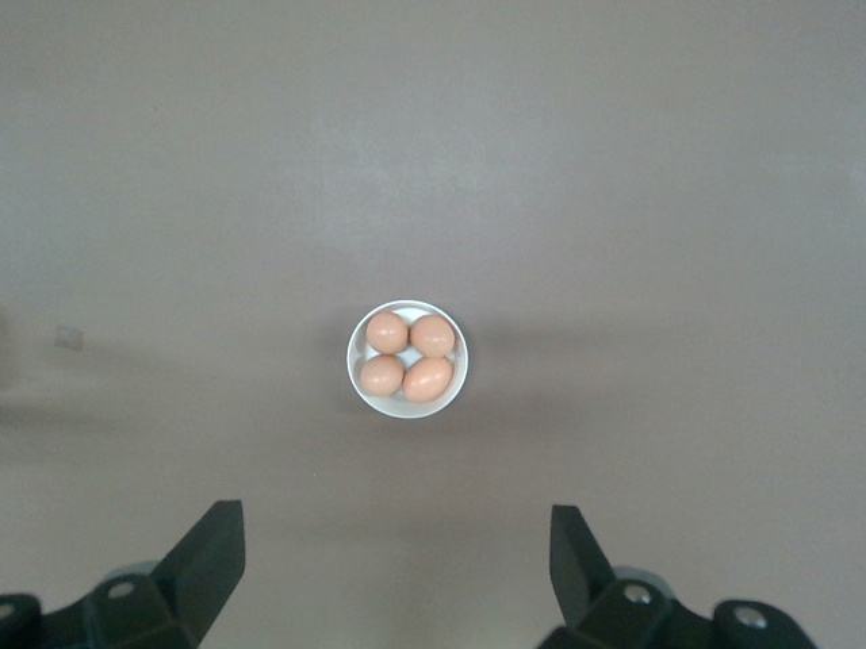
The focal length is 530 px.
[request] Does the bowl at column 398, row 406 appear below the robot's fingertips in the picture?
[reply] No.
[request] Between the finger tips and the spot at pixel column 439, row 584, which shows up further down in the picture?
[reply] In the picture, the spot at pixel column 439, row 584 appears further down.
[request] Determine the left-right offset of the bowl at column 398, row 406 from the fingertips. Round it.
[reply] 1 in left or so.
